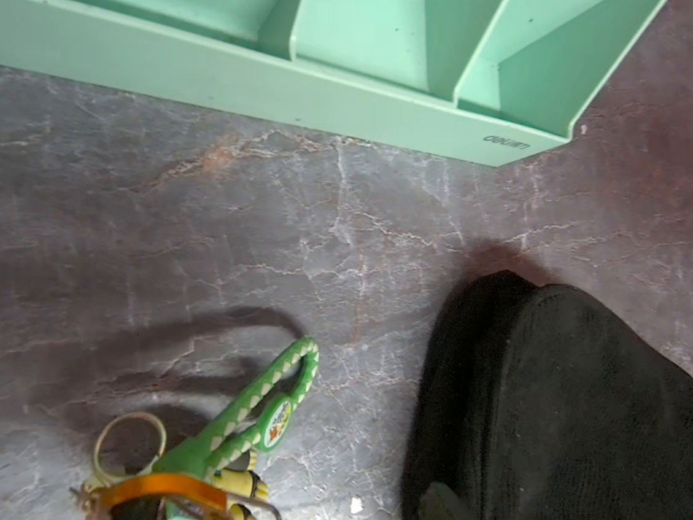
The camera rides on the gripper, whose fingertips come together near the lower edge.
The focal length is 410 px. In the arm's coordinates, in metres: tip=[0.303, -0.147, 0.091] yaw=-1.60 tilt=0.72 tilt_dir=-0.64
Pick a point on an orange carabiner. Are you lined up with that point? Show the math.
Orange carabiner: pixel (153, 490)
Where the gripper would land, going straight down: (229, 448)
Error right in the image ≈ -0.029 m
Error up in the image ≈ 0.006 m, ignoring height (the point only appears below the landing spot because of the viewpoint)
Image right, in the arm's axes = (cos(yaw), sin(yaw)) = (cos(-1.60), sin(-1.60)) = (-0.029, -1.000)
Image up, in the arm's axes = (-sin(yaw), cos(yaw)) = (1.000, -0.029)
Move = error right · image right + error up · image up = -0.029 · (-0.029, -1.000) + 0.006 · (1.000, -0.029) = (0.007, 0.029) m
New position = tip + move = (0.303, -0.147) + (0.007, 0.029) = (0.310, -0.118) m
Length of the move = √(0.007² + 0.029²) = 0.030 m
Lined up (within 0.02 m)? 0.030 ≥ 0.02, so no
